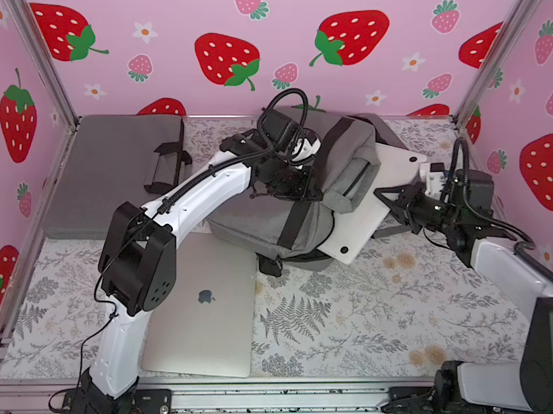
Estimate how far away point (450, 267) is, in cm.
93.7
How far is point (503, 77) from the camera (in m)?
1.09
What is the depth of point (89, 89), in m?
1.19
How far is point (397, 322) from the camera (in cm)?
86.0
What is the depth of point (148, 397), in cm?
76.8
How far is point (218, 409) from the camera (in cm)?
77.2
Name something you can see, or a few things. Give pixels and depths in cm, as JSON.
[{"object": "grey zippered laptop sleeve", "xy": [105, 158], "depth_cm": 108.8}]
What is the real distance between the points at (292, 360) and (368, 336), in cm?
16.7
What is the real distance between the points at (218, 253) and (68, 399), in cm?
40.0
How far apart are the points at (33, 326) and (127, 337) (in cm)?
40.3
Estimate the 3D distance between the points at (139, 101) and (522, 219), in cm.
106.3
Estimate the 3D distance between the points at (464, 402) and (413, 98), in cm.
83.2
